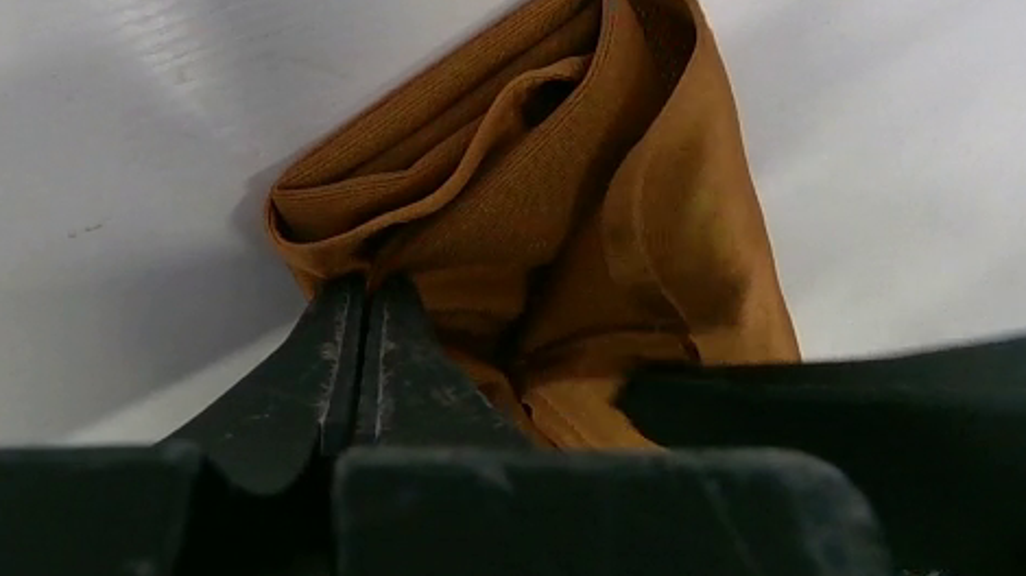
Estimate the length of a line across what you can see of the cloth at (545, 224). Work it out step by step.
True span ≈ 6.4 cm
Edges: (447, 56), (630, 369)
Span in pixels = sqrt((630 - 447)^2 + (369 - 56)^2) = 363 px
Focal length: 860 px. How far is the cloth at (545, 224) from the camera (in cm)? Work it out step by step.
Depth = focal length * true span / span in pixels = 860 * 6.4 / 363 = 15.2 cm
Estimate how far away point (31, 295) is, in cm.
12.5
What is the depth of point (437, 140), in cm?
14.5
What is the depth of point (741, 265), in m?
0.156
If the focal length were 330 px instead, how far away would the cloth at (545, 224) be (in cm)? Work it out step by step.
Depth = focal length * true span / span in pixels = 330 * 6.4 / 363 = 5.8 cm
